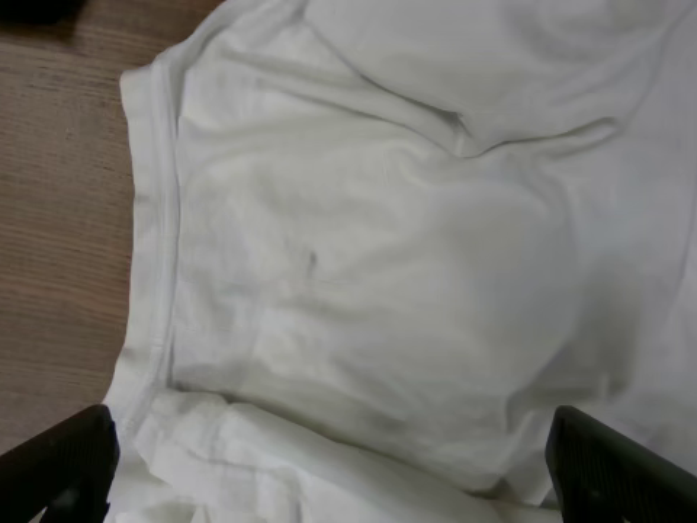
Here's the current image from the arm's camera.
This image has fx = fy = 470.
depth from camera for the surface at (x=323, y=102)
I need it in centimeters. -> 22 centimeters
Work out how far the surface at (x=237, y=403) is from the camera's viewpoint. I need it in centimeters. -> 24 centimeters
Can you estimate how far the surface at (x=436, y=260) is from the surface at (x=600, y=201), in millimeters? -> 92 millimeters
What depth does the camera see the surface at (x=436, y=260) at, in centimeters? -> 24 centimeters
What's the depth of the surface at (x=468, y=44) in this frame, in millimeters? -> 226 millimeters
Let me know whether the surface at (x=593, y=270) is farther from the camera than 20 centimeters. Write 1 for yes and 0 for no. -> 1
